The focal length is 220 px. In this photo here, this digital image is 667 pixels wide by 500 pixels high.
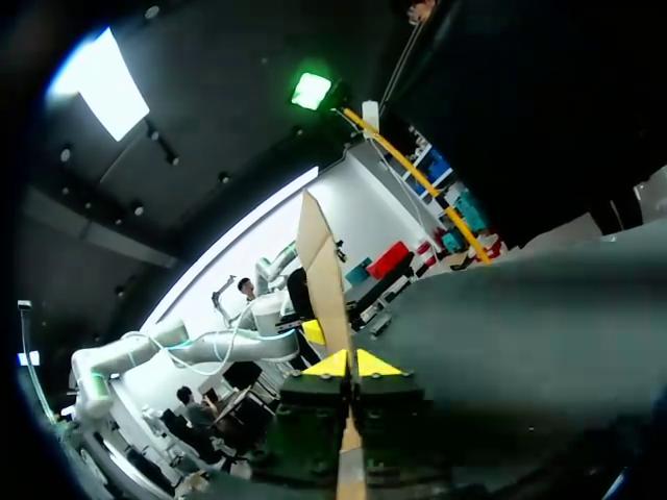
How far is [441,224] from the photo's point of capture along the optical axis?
340.0 cm

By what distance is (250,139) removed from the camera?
2522mm

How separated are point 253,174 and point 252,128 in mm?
935

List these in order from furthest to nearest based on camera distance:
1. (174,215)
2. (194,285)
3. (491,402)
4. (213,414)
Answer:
(194,285), (174,215), (213,414), (491,402)

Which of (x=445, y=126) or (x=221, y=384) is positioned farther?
(x=221, y=384)

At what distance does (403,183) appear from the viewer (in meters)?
3.418

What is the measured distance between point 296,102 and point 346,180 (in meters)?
2.734

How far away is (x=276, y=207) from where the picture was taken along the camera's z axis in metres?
3.345

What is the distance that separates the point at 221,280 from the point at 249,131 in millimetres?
2267

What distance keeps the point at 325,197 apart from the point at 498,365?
3.595 meters

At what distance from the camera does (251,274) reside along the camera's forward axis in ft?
10.145

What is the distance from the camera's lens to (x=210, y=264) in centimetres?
300.2

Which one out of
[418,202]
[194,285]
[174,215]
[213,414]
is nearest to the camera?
[213,414]

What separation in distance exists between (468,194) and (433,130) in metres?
1.819

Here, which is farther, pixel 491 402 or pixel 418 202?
pixel 418 202

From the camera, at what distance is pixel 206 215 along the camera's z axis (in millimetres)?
2995

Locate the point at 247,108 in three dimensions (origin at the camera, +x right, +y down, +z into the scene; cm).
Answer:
(-128.1, -200.4, 200.7)

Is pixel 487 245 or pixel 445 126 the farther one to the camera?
pixel 487 245

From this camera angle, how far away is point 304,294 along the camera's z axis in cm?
35.4

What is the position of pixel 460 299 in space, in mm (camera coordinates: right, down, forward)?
(235, 69, 416)

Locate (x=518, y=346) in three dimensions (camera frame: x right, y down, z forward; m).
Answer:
(0.204, 0.095, 0.191)

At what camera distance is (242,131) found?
7.517 ft

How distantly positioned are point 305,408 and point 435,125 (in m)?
0.965
